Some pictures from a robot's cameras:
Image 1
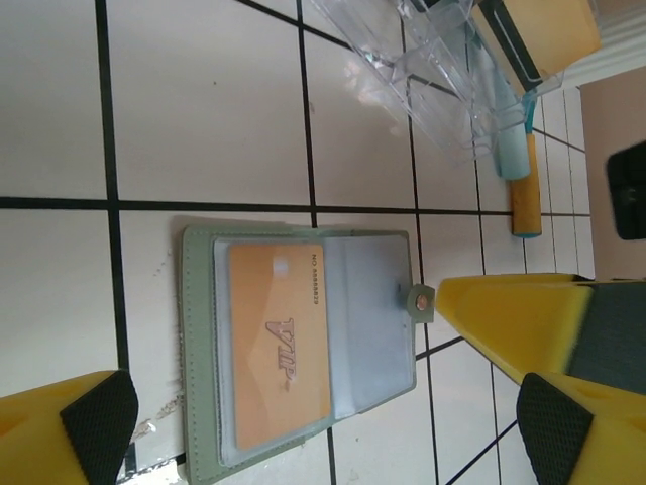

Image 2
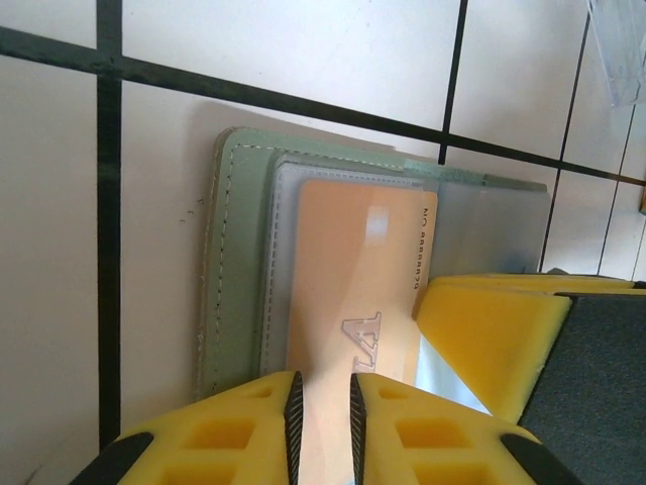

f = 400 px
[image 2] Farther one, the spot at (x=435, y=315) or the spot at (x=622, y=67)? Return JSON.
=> {"answer": "spot at (x=622, y=67)"}
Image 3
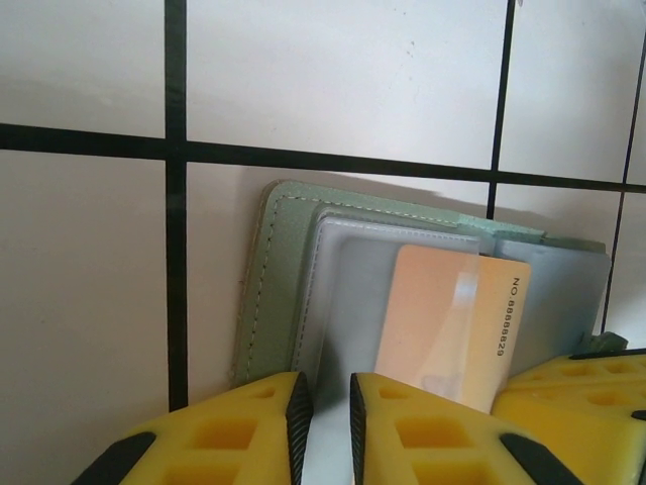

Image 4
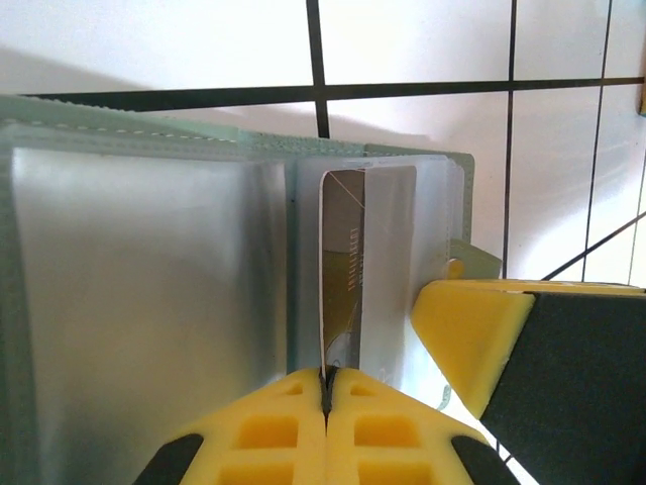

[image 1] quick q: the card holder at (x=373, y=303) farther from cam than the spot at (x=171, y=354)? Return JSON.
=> {"answer": true}
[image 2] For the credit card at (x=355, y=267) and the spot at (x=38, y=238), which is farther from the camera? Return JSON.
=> {"answer": "credit card at (x=355, y=267)"}
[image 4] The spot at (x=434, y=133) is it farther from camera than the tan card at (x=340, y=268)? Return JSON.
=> {"answer": true}
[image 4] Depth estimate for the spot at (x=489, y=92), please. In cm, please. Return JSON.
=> {"answer_cm": 15.3}
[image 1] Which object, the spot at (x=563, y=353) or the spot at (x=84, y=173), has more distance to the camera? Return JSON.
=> {"answer": "spot at (x=84, y=173)"}
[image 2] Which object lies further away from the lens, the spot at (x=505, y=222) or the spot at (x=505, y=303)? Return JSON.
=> {"answer": "spot at (x=505, y=222)"}
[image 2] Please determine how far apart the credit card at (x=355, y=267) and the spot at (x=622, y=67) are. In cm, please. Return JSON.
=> {"answer_cm": 22.1}
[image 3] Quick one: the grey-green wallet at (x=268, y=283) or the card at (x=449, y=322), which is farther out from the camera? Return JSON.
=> {"answer": "card"}
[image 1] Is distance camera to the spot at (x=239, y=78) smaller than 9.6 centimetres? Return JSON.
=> {"answer": false}
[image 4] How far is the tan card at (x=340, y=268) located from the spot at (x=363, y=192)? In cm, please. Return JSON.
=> {"answer_cm": 2.1}
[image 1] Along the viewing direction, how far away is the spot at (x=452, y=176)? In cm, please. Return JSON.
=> {"answer_cm": 32.0}
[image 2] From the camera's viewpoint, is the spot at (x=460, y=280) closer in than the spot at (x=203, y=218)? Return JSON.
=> {"answer": false}
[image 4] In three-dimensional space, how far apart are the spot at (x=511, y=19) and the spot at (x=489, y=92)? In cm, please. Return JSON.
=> {"answer_cm": 3.0}
